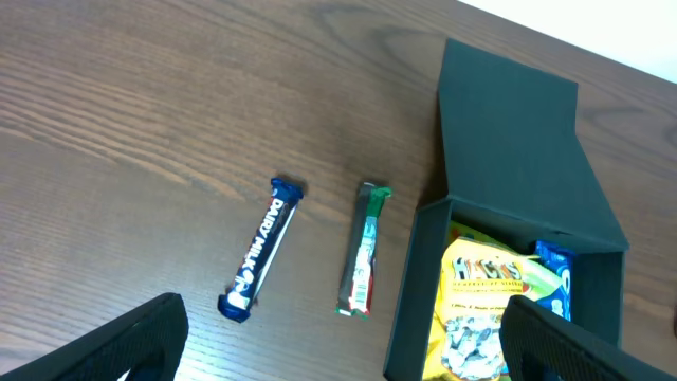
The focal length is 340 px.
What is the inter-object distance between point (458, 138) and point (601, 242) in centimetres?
17.5

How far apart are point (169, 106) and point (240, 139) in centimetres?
8.4

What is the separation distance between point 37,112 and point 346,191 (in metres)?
0.328

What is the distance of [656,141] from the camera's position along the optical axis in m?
0.483

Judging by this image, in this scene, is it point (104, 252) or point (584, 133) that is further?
point (584, 133)

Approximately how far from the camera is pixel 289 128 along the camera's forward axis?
391mm

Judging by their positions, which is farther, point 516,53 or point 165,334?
point 516,53

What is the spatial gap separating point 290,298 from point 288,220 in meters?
0.080

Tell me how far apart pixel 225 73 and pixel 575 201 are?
410 millimetres

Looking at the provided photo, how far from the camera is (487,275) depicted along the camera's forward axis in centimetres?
32.5

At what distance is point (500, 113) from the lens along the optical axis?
1.420 feet

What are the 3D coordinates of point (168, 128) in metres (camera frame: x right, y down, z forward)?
(-0.185, -0.067, 0.367)

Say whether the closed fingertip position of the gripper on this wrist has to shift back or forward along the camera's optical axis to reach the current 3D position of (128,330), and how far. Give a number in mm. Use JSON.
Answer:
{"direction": "back", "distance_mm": 23}

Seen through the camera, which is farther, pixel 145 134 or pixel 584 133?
pixel 584 133

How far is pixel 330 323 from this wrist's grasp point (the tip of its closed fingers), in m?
0.281

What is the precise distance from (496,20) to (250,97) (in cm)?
35.8

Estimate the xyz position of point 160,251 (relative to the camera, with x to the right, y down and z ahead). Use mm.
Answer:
(-180, 61, 341)

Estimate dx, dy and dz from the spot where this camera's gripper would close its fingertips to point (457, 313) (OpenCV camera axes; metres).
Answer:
(0.109, 0.081, 0.224)

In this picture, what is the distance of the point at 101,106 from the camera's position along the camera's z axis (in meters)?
0.359

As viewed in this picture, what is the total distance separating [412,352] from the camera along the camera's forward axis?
0.313m

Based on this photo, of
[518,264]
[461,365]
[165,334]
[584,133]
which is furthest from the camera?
[584,133]

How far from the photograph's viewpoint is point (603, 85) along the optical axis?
0.487 meters

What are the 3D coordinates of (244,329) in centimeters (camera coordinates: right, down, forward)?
(-9.6, 13.8, 34.0)

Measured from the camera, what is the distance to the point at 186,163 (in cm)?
36.3

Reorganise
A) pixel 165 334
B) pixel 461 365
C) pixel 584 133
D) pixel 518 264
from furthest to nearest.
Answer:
pixel 584 133 → pixel 518 264 → pixel 461 365 → pixel 165 334

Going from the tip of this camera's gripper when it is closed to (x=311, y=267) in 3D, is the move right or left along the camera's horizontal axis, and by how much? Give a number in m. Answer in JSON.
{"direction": "left", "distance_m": 0.030}

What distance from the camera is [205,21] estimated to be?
40.0 cm
